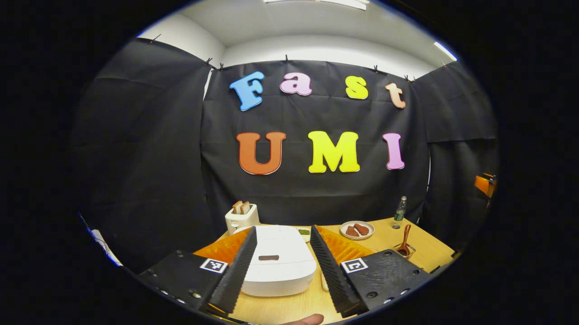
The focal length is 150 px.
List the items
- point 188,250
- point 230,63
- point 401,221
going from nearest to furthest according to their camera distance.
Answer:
point 401,221, point 188,250, point 230,63

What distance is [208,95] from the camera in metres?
0.812

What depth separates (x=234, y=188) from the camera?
33.81 inches

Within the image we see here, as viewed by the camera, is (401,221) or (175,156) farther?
(175,156)

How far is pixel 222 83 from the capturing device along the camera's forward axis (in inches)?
32.58

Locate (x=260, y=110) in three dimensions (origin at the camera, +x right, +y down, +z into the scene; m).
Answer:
(-0.191, -0.400, 0.865)

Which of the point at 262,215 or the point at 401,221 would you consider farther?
the point at 262,215

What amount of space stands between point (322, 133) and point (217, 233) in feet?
3.629

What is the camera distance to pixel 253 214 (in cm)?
66.3

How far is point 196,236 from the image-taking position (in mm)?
719

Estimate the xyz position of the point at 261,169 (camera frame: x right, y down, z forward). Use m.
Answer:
(-0.172, 0.030, 0.873)

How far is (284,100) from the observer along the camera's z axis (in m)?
0.867

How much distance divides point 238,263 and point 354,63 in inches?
55.33

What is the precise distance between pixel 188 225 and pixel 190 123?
29.52 inches

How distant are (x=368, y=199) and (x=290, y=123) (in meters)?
0.775

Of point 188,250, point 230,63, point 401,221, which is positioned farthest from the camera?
point 230,63

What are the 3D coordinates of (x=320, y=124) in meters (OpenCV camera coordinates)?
(0.200, -0.294, 0.884)

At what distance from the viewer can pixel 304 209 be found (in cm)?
87.8

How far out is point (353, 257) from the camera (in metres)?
0.069

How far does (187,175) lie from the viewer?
731 mm

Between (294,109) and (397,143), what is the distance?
0.774m

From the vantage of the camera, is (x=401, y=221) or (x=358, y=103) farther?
(x=358, y=103)

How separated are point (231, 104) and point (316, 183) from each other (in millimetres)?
829
